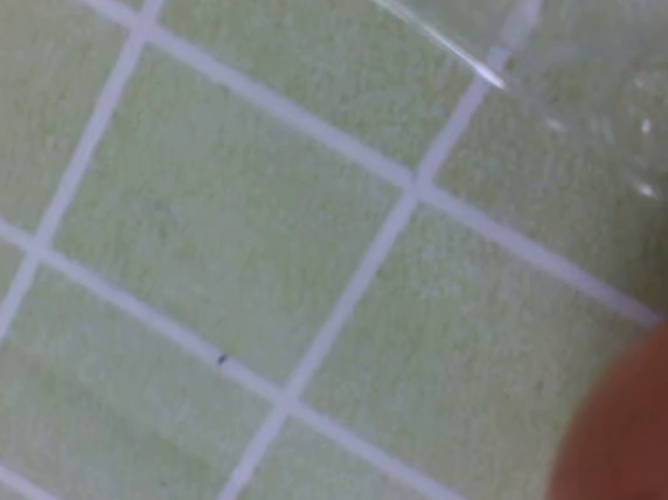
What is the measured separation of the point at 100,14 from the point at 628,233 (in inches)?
3.45

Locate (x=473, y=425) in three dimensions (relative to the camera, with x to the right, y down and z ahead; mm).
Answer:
(22, 28, 173)

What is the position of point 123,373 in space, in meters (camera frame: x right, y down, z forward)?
(-0.036, 0.021, 0.179)

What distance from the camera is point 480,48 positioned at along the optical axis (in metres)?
0.16

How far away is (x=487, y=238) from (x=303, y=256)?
0.094 feet

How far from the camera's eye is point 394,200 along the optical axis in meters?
0.17

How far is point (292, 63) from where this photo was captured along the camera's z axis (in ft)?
0.54

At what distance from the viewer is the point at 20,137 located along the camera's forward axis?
174mm

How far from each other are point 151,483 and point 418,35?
8.8 cm

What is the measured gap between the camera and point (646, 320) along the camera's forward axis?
0.17m

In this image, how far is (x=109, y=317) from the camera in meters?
0.18

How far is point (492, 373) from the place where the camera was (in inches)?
6.72

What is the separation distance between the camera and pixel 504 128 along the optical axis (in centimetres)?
16.3

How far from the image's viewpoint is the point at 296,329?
0.570 ft

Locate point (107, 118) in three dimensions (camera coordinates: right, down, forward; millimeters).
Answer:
(-37, -21, 171)

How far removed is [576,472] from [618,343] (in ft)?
0.11

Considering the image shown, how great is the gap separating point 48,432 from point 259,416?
0.04 m
